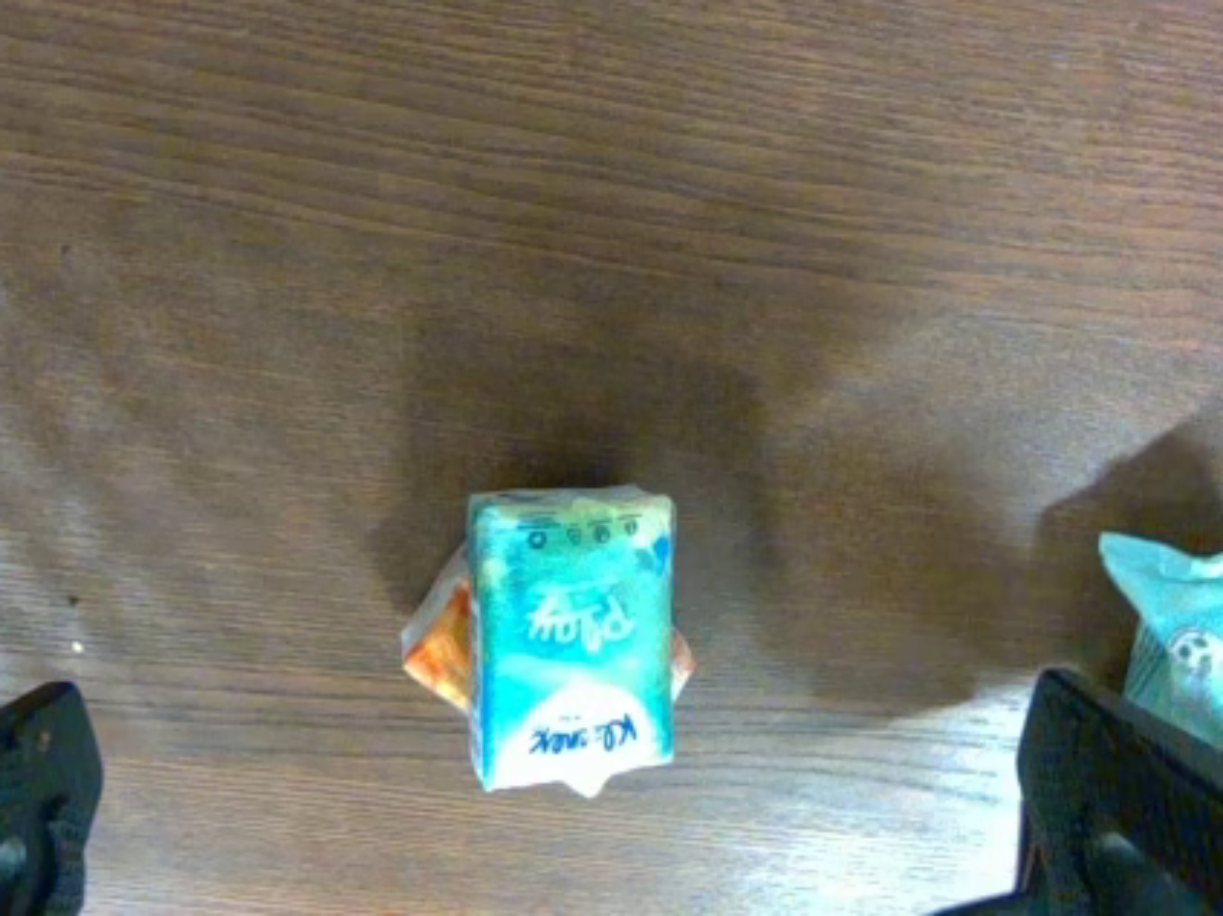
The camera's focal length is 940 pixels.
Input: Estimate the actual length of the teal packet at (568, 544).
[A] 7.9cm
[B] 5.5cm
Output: [A] 7.9cm
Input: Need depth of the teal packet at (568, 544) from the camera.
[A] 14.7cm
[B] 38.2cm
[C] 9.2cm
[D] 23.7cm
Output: [D] 23.7cm
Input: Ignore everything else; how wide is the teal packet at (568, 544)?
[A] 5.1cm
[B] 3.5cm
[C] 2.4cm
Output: [A] 5.1cm
